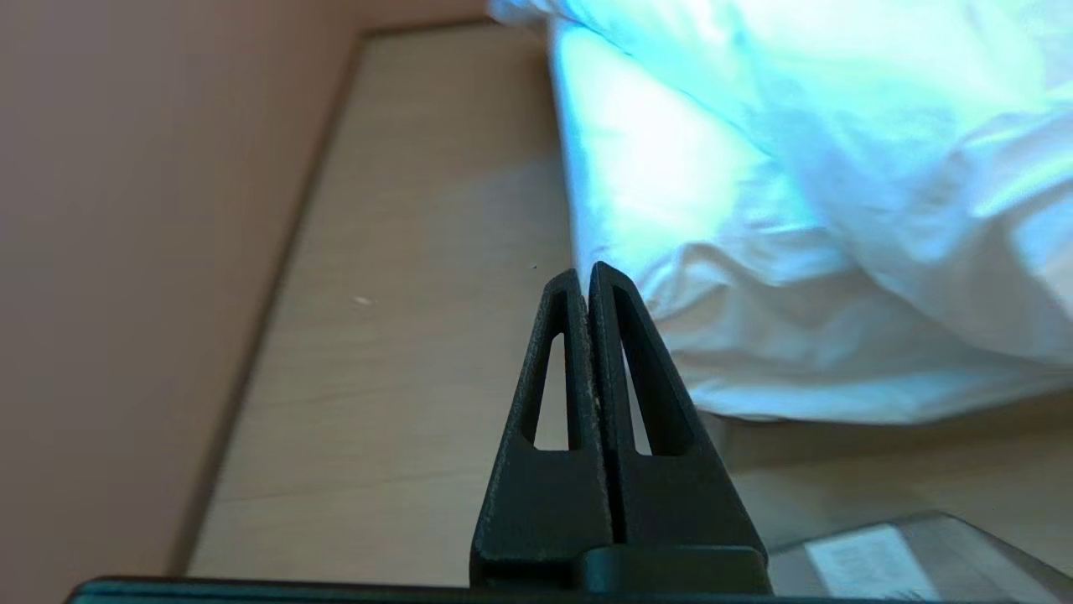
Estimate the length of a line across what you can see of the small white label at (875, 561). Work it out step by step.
Real size ≈ 10.8 cm
Edge pixels: (811, 559), (919, 563)
Size in the image = sqrt((919 - 811)^2 + (563 - 559)^2) = 108 px
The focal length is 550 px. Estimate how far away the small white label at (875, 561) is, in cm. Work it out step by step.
Distance = focal length * real size / size in the image = 550 * 10.8 / 108 = 55.0 cm
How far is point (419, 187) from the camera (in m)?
1.566
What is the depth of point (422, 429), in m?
1.013
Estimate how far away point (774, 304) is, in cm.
54.4
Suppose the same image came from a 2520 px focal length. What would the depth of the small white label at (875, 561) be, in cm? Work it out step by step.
Distance = focal length * real size / size in the image = 2520 * 10.8 / 108 = 252.0 cm
